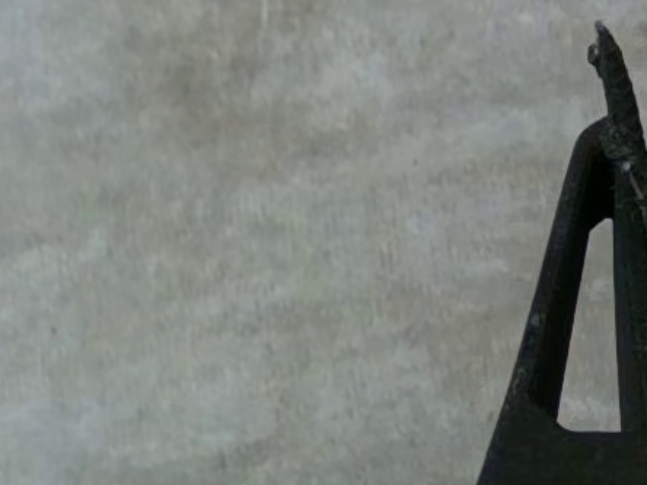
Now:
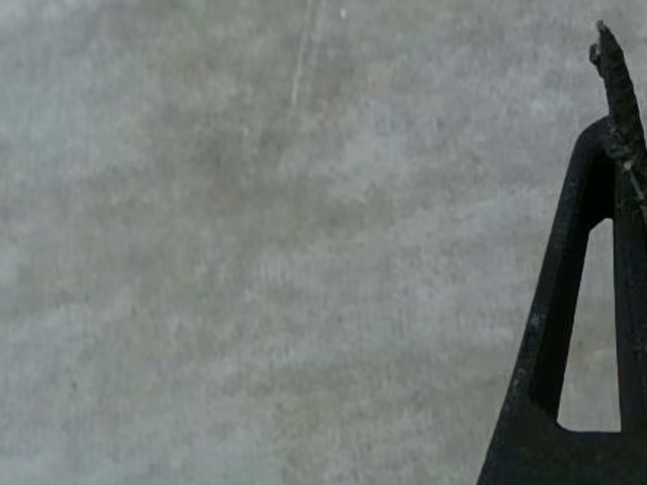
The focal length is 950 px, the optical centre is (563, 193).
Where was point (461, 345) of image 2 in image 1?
[454, 278]
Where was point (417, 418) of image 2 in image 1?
[412, 355]
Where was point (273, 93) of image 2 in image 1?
[241, 13]
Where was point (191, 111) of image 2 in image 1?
[155, 35]
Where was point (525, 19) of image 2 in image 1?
out of view
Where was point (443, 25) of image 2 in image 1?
out of view
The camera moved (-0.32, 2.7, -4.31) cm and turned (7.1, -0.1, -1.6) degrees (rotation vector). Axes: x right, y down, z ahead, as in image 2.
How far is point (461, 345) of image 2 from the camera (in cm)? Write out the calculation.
In image 1: (454, 278)
Lens distortion: small
Without the rotation = (454, 278) rotated by (-7.1, 0.1, 1.6) degrees = (450, 395)
Parallax in y = 395 - 345 = 50 px
Pixels from centre = 395 - 193 = 202 px
Depth = (focal length * move down - pixels from centre * move ahead) / parallax = (950 * 2.7 - 202 * (-4.31)) / 50 = (2565 - (-870.62)) / 50 = 3435.62 / 50 = 68.7 cm
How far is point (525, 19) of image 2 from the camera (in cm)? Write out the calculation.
In image 1: out of view, so can't triangulate
Estimated depth: about 77.2 cm
